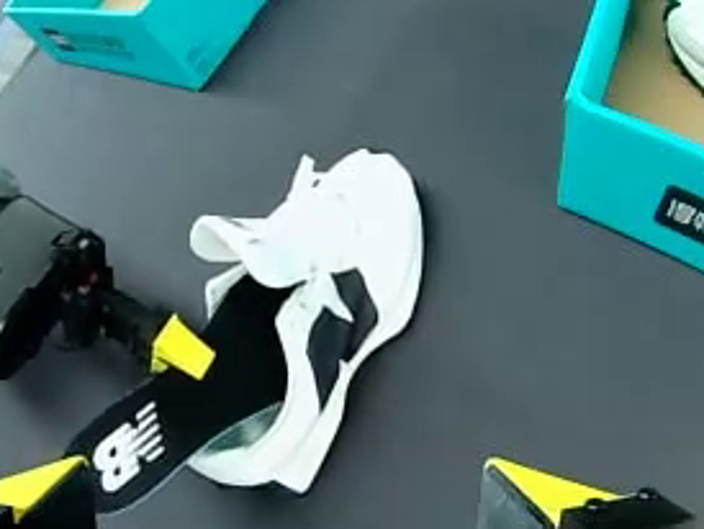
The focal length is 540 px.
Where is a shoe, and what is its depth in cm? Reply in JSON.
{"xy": [343, 237], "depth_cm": 39.1}
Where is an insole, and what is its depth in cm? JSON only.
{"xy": [142, 437], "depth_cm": 31.0}
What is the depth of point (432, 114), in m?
0.49
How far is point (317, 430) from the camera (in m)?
0.38
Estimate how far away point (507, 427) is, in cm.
36.9
